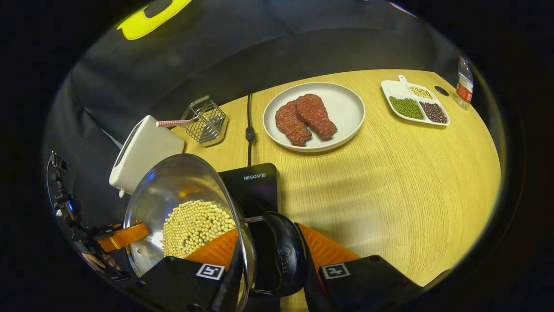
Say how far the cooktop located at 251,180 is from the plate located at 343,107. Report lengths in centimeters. About 24.2 cm.
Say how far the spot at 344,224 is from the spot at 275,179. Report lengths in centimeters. About 12.1 cm.
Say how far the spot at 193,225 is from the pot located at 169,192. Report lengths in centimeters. About 7.9 cm.
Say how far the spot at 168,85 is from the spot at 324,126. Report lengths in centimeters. About 50.5 cm.
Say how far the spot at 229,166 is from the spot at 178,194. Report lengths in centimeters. About 12.9 cm.
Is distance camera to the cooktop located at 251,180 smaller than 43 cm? Yes.
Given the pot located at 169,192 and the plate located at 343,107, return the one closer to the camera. The pot.
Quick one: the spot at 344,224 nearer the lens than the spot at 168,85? Yes.
